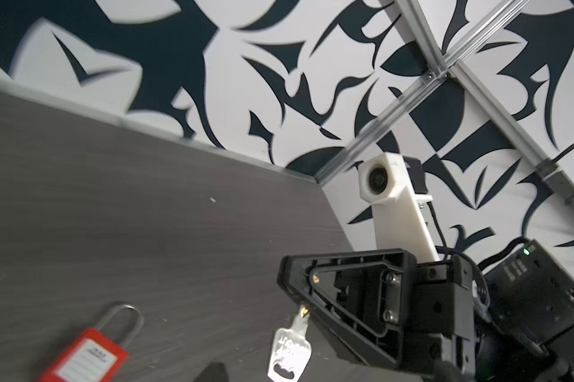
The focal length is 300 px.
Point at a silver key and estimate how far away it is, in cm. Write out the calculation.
Position in the image: (288, 353)
Edges: (272, 342), (311, 349)
Span in pixels = √((311 − 272)² + (349 − 342)²) = 40 px
Physical span ≈ 2.0 cm
Depth = focal length × physical span / span in pixels = 300 × 2.0 / 40 = 15.0 cm
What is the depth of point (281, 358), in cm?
14.7
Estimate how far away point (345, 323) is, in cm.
16.9
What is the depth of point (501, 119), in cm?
66.4
